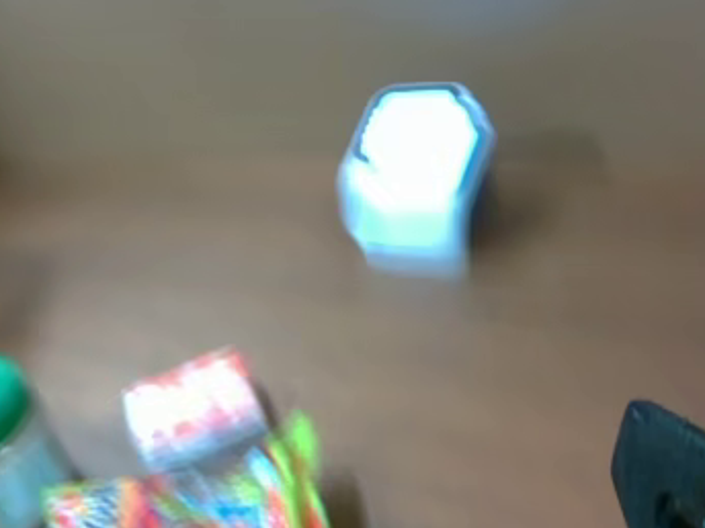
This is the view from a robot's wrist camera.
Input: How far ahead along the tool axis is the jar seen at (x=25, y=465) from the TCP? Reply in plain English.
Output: The gripper's remaining advance to be level with the jar seen at (x=25, y=465) is 191 mm.
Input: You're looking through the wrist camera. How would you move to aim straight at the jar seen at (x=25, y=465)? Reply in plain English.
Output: The horizontal and vertical correction to target the jar seen at (x=25, y=465) is 148 mm to the left and 217 mm down.
